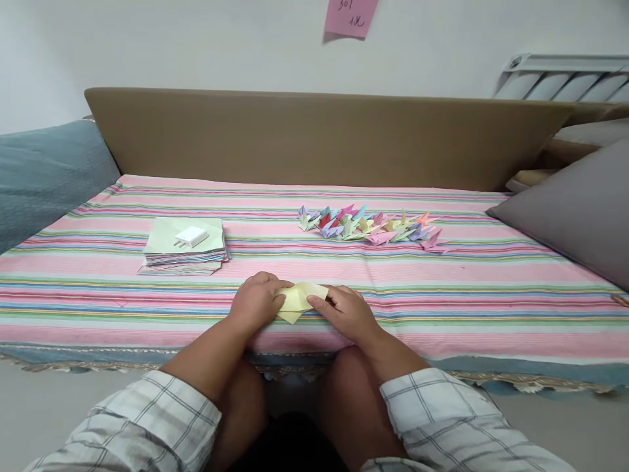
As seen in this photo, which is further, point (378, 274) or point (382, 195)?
point (382, 195)

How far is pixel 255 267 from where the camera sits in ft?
1.33

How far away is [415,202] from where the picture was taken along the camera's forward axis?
784mm

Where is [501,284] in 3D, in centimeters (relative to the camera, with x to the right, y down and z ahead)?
(36.3, 12.6, 49.5)

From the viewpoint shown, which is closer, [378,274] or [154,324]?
[154,324]

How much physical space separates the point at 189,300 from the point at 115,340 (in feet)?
0.46

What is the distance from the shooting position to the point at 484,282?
48.9 centimetres

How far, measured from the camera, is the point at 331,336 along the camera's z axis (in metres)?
0.34

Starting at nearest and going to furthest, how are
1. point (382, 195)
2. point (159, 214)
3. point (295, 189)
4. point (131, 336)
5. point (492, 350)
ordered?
point (131, 336) → point (492, 350) → point (159, 214) → point (295, 189) → point (382, 195)

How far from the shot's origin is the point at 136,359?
38.3 centimetres

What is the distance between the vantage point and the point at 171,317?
0.30 metres

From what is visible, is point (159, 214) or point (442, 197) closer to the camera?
point (159, 214)

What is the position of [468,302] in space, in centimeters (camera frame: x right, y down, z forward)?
(26.9, 15.9, 43.5)

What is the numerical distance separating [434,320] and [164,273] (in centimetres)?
48.8

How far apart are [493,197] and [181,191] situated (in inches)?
44.44

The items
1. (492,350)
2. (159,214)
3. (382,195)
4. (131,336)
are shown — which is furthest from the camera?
(382,195)

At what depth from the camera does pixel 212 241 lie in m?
0.38

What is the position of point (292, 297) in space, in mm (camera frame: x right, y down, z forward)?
(-40, 141, 362)

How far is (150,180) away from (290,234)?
2.024 ft

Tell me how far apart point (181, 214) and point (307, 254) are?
0.38 m

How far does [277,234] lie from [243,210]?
0.17 metres

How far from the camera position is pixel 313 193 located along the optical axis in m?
0.73

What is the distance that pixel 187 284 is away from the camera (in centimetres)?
34.7
